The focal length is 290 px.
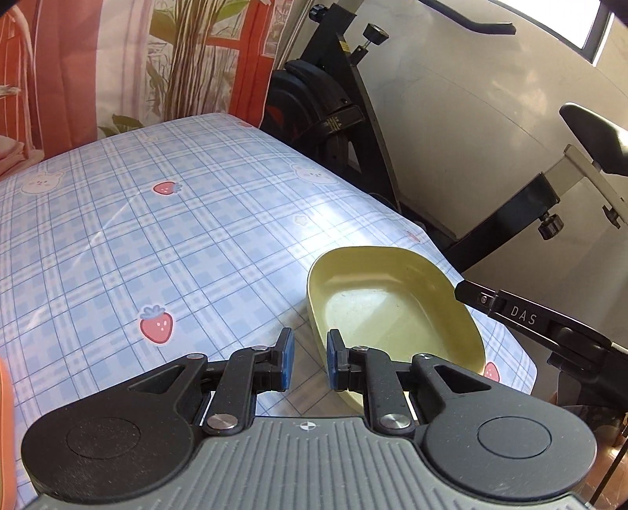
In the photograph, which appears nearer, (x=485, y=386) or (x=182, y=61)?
(x=485, y=386)

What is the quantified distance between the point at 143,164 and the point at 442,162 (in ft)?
2.574

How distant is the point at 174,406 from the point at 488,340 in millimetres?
302

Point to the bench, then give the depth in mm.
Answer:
(165, 235), 237 mm

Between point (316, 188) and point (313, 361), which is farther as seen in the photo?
point (316, 188)

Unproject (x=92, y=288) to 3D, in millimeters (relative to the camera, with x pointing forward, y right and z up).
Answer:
(182, -168, -18)

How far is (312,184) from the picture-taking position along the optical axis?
1.165ft

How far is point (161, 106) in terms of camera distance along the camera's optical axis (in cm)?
45.5

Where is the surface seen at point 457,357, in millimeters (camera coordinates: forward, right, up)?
(200, 117, -72)

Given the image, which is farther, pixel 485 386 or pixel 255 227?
pixel 255 227

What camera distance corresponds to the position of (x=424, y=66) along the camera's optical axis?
26.32 inches

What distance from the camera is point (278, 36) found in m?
0.499

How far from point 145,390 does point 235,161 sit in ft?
1.058

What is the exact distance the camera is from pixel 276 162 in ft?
1.200

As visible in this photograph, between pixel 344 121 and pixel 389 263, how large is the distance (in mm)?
485

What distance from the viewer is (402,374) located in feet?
0.296

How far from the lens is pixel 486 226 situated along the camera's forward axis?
1.611 ft

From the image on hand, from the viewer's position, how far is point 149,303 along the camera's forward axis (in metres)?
0.192

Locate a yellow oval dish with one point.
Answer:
(393, 318)
